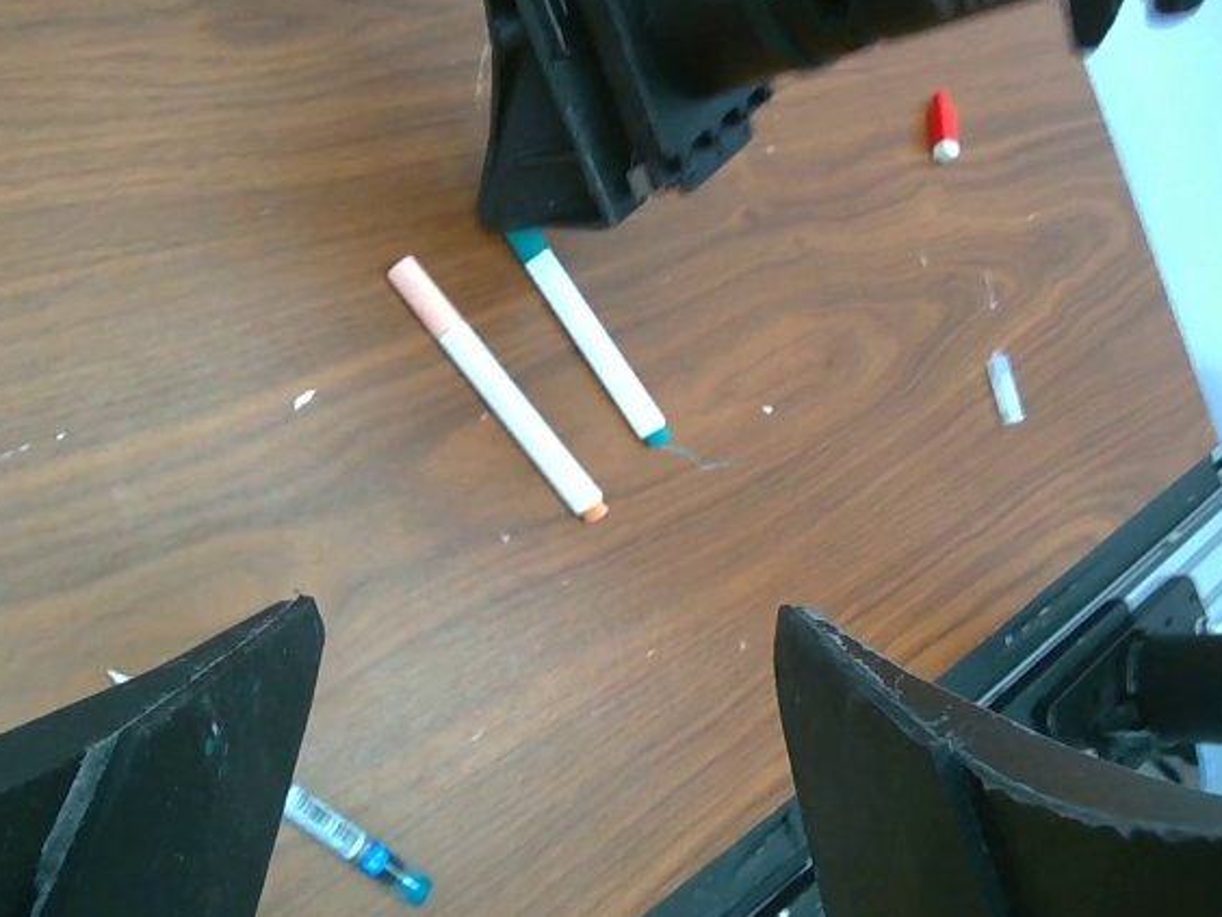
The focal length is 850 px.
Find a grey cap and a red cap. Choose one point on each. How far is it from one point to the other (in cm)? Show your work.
Grey cap: at (1004, 384), depth: about 49.8 cm
Red cap: at (941, 124), depth: about 49.7 cm
Gap in the image plane: about 15.9 cm
Depth gap = 49.8 - 49.7 = 0.1 cm
Straight-line distance = sqrt(gap in the image plane^2 + depth gap^2) = sqrt(15.9^2 + 0.1^2) = 15.9 cm
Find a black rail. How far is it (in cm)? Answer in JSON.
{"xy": [1095, 605], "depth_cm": 52.0}
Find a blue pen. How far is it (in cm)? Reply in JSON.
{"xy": [349, 842], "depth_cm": 26.6}
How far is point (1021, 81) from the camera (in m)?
0.572
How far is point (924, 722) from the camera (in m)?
0.093
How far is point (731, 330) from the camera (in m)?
0.396
